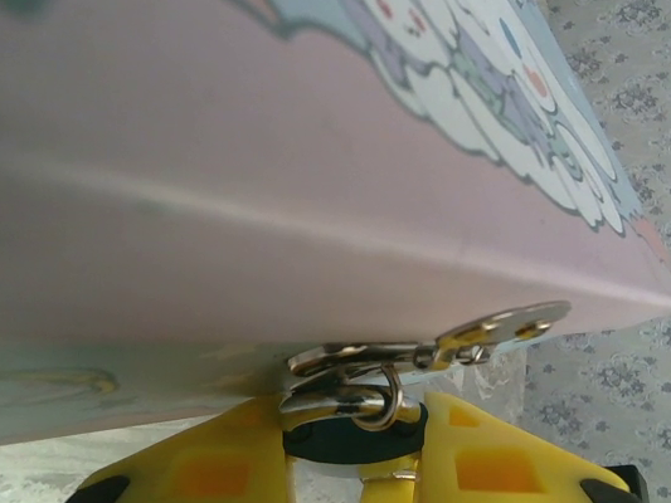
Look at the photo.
### Could you estimate how far point <27, 478> is from the camera?
A: 132 millimeters B: 66 millimeters C: 33 millimeters D: 16 millimeters
A: 132 millimeters

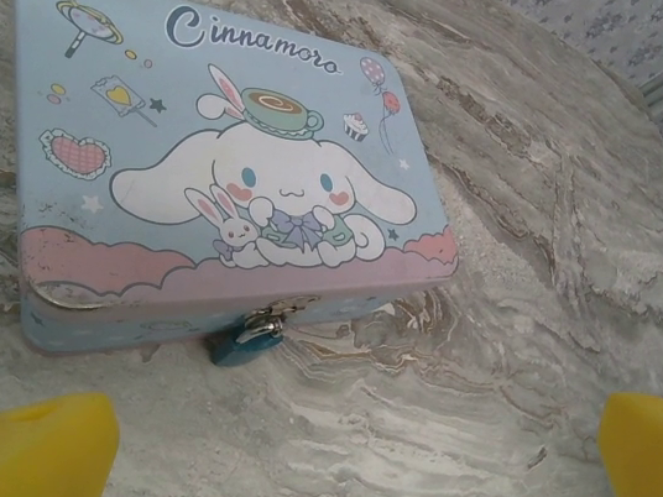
### Could you estimate how far point <635, 438> is from the camera?
A: 57 millimeters B: 82 millimeters C: 40 millimeters
B: 82 millimeters

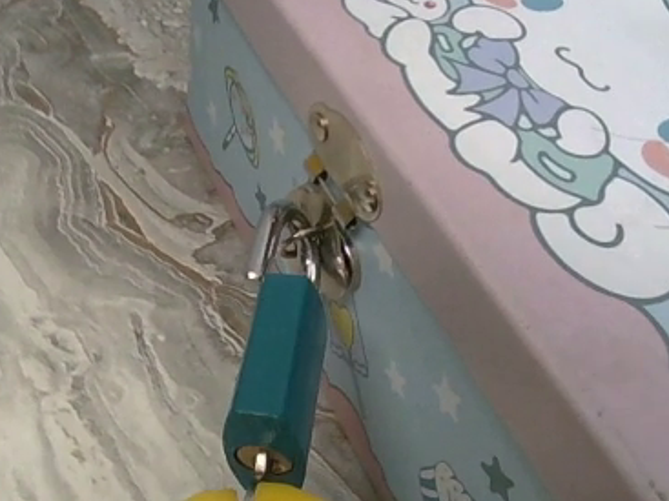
### Could you estimate how far point <177, 42> is from the camera?
A: 1028 millimeters B: 2204 millimeters C: 480 millimeters D: 224 millimeters
D: 224 millimeters

